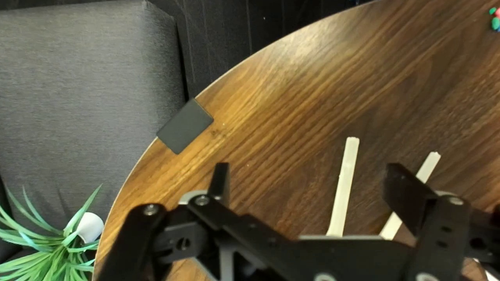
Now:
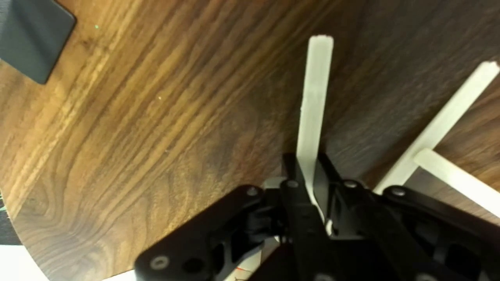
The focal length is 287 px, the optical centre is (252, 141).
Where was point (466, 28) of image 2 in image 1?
[419, 134]
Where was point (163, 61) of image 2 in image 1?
[255, 144]
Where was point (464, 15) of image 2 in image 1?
[416, 128]
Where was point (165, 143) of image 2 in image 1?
[243, 195]
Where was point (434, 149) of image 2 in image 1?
hidden
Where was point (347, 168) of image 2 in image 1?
[361, 217]
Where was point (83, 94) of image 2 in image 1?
[199, 161]
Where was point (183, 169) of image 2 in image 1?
hidden
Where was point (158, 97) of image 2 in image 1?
[247, 165]
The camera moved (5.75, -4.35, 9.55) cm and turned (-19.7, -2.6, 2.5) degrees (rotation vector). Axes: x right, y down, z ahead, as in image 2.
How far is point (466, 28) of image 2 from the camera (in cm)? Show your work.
Same point in image 1: (419, 134)
Lens distortion: small
With the camera's turn undone = (419, 134) rotated by (19.7, 2.6, -2.5) degrees = (448, 20)
Shift in x = 448 - 466 = -18 px
Pixels from centre = 448 - 252 = 196 px
Depth = (focal length * move right - pixels from centre * move ahead) / shift = (287 * 5.75 - 196 * 9.55) / (-18) = (1650.25 - 1871.8) / (-18) = -221.55 / (-18) = 12.3 cm
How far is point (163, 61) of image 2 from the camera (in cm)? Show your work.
Same point in image 1: (255, 144)
Lens distortion: small
With the camera's turn undone = (255, 144) rotated by (19.7, 2.6, -2.5) degrees = (267, 41)
Shift in x = 267 - 163 = 104 px
Pixels from centre = 267 - 252 = 15 px
Depth = (focal length * move right - pixels from centre * move ahead) / shift = (287 * 5.75 - 15 * 9.55) / 104 = (1650.25 - 143.25) / 104 = 1507 / 104 = 14.5 cm
